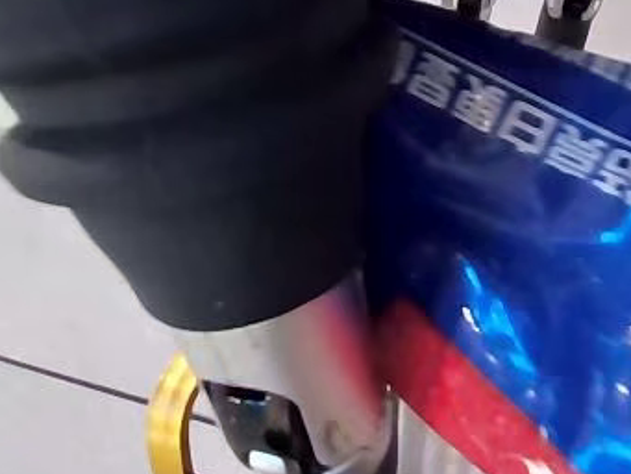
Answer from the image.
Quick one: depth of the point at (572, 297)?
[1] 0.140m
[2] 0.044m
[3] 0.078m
3
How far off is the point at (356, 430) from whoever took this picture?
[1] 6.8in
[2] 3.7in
2
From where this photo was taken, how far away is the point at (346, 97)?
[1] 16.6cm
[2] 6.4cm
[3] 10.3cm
2
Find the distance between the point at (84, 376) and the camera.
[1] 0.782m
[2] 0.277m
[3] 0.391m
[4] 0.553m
4
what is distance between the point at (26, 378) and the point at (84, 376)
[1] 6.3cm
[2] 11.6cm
1
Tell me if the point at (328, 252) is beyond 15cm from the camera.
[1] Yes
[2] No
2
